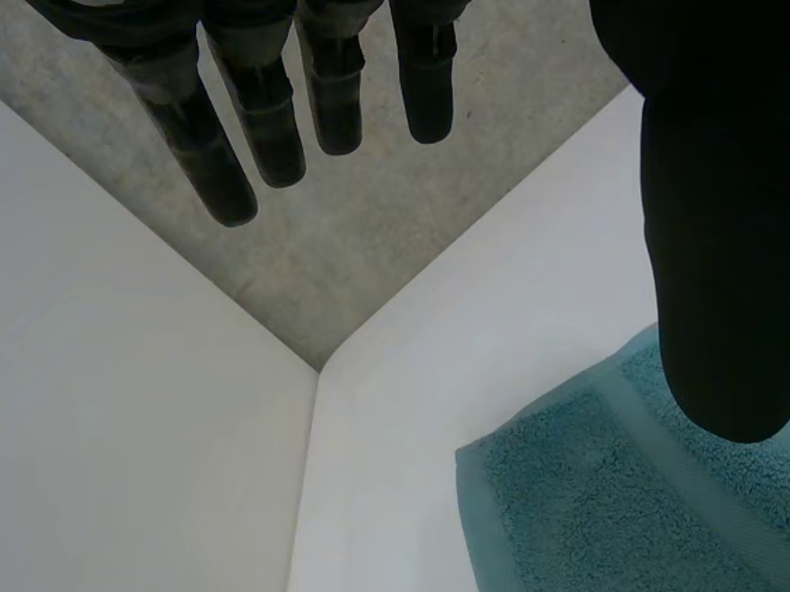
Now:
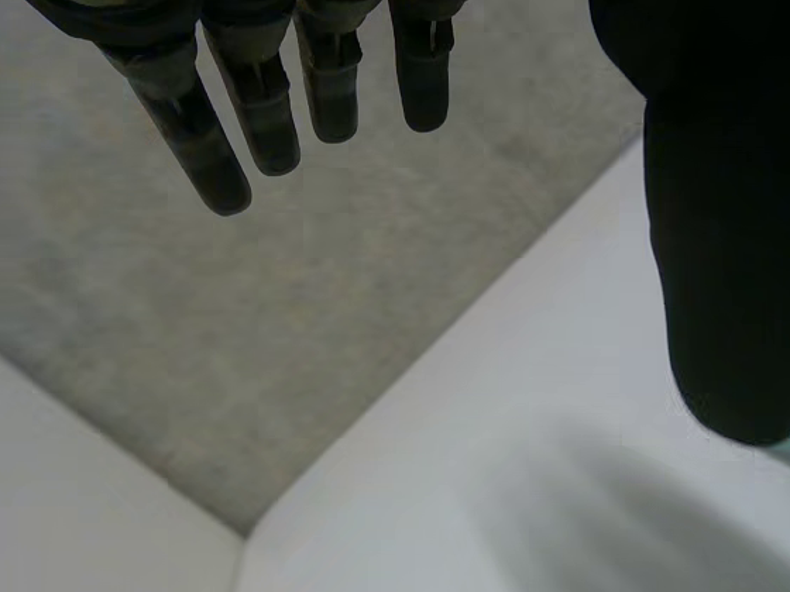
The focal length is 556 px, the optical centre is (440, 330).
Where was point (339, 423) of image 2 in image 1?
[414, 263]
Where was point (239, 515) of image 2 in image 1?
[312, 349]
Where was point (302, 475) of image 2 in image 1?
[375, 314]
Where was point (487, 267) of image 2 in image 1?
[583, 100]
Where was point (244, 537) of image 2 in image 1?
[317, 370]
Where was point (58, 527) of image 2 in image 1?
[152, 332]
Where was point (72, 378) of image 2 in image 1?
[151, 198]
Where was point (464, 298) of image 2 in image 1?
[555, 135]
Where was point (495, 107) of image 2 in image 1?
out of view
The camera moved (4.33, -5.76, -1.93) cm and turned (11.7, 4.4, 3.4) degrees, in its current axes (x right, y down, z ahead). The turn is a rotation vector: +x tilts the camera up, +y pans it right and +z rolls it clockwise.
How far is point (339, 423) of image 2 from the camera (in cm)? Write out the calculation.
Match in image 1: (414, 263)
Lens distortion: small
Without the rotation = (414, 263) rotated by (-11.7, -4.4, -3.4) degrees = (370, 380)
Disparity in y = 380 - 423 = -43 px
Pixels from centre = 380 - 330 = 50 px
Depth = (focal length * move down - pixels from centre * move ahead) / disparity = (556 * (-5.76) - 50 * (-1.93)) / (-43) = (-3202.56 - (-96.5)) / (-43) = -3106.06 / (-43) = 72.2 cm
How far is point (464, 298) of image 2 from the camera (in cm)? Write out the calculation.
Match in image 1: (555, 135)
Lens distortion: small
Without the rotation = (555, 135) rotated by (-11.7, -4.4, -3.4) degrees = (499, 252)
Disparity in y = 252 - 298 = -46 px
Pixels from centre = 252 - 330 = -78 px
Depth = (focal length * move down - pixels from centre * move ahead) / disparity = (556 * (-5.76) - (-78) * (-1.93)) / (-46) = (-3202.56 - 150.54) / (-46) = -3353.1 / (-46) = 72.9 cm
